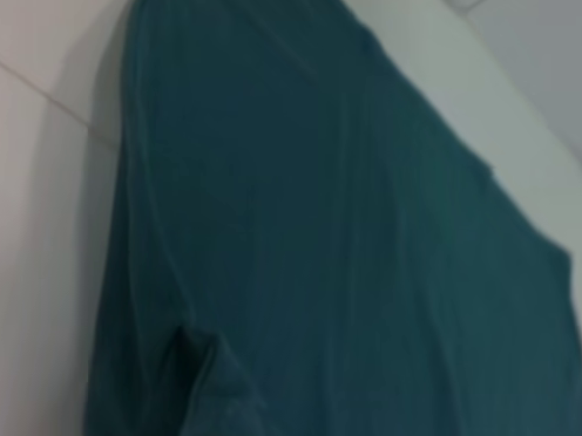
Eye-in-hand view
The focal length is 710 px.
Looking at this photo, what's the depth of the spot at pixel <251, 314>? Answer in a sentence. The spot at pixel <251, 314> sits about 33.0 cm away.
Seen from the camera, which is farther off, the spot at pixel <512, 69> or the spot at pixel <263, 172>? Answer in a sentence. The spot at pixel <512, 69> is farther.
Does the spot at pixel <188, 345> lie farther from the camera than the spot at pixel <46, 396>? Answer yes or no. yes
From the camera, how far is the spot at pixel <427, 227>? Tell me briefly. Looks like 53.5 cm.
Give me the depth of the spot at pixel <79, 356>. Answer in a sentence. The camera is 24.9 cm from the spot at pixel <79, 356>.
